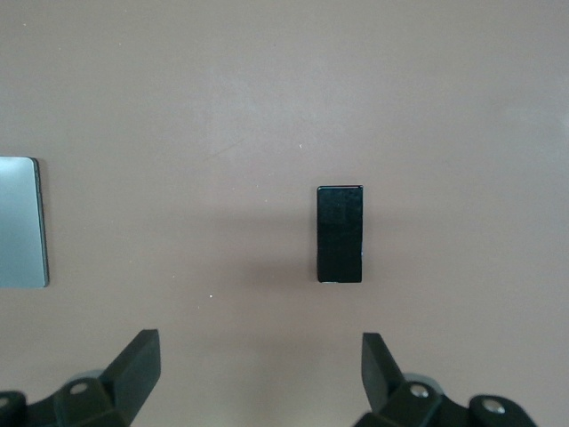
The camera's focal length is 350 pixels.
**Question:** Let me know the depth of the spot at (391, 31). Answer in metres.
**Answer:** 0.506m

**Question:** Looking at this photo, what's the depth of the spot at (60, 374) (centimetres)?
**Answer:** 59.7cm

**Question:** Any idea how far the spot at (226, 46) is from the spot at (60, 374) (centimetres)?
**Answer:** 61.8cm

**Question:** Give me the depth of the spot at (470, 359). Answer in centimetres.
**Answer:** 58.8cm

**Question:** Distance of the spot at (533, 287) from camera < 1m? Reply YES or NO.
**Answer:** YES

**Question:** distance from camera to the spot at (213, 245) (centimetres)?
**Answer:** 55.9cm

